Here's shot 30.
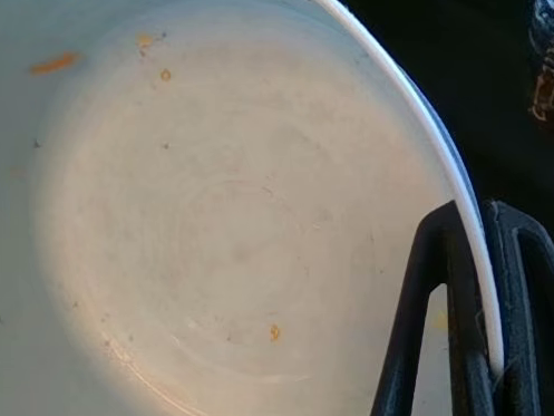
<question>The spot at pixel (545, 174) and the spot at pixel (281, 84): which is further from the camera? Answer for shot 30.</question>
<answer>The spot at pixel (545, 174) lies farther out.</answer>
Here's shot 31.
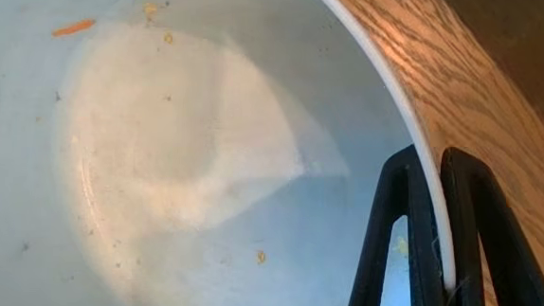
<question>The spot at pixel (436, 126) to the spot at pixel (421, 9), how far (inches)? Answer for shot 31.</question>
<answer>My estimate is 4.7 inches.</answer>
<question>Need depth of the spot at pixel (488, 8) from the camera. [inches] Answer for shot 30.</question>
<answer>Depth: 16.6 inches.</answer>
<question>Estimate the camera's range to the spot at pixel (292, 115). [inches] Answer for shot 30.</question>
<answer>About 5.3 inches.</answer>
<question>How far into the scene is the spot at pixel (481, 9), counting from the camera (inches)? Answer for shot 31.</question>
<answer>Approximately 24.2 inches.</answer>
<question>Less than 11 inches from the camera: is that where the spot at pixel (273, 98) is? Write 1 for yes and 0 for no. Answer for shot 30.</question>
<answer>1</answer>
